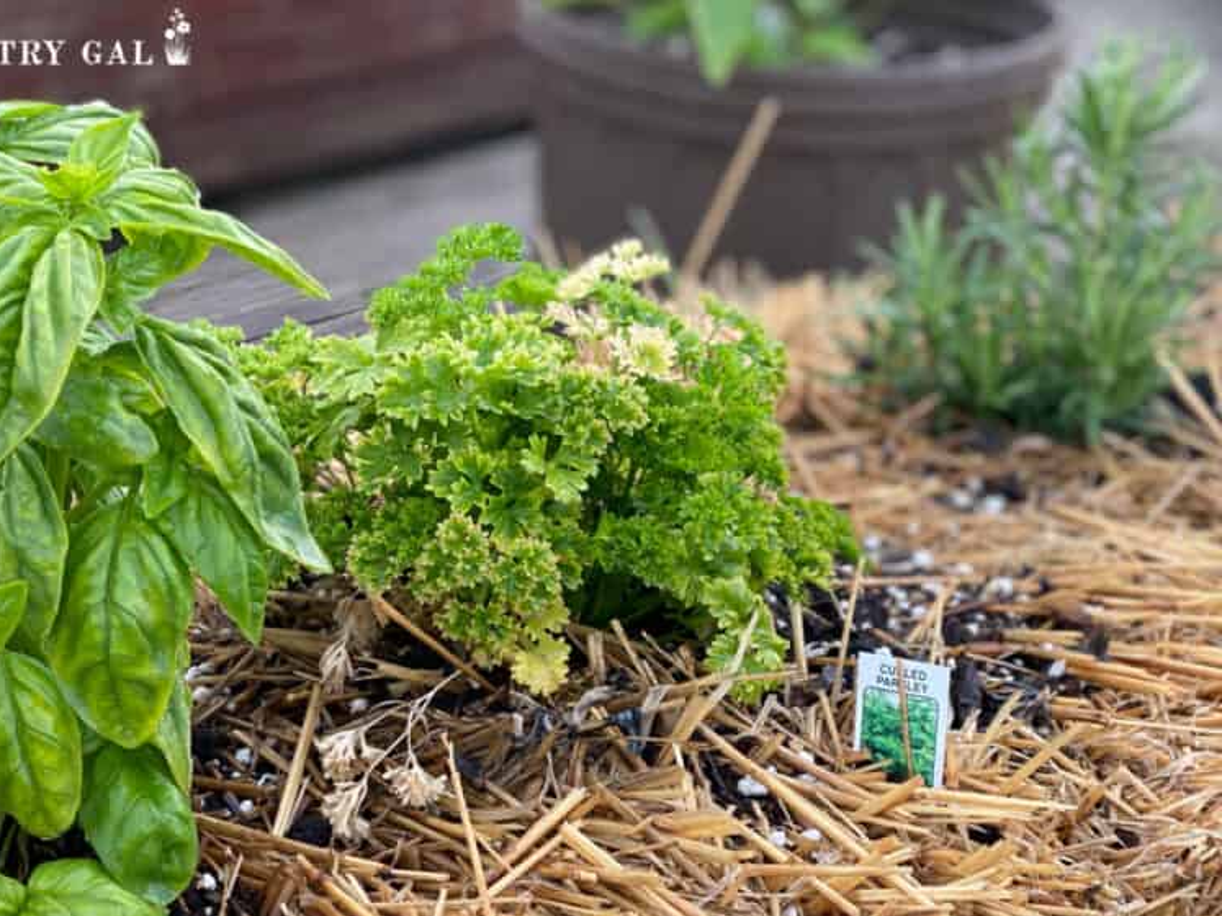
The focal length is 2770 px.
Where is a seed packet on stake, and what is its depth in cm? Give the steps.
Location: (902, 713)
Opposite edges: (882, 651), (928, 784)
Apparent size = √((928 - 882)² + (784 - 651)²) = 141 px
True size ≈ 5.8 cm
Depth = focal length · true size / apparent size = 2770 · 5.8 / 141 = 113.9 cm
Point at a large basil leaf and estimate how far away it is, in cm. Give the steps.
Location: (121, 622)
Opposite edges: (120, 741), (121, 499)
Apparent size = √((121 - 120)² + (741 - 499)²) = 242 px
True size ≈ 8.5 cm
Depth = focal length · true size / apparent size = 2770 · 8.5 / 242 = 97.3 cm
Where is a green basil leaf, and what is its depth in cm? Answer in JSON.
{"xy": [15, 339], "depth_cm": 92.8}
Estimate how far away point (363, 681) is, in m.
1.17
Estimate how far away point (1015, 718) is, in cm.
119.1
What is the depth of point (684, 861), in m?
1.09
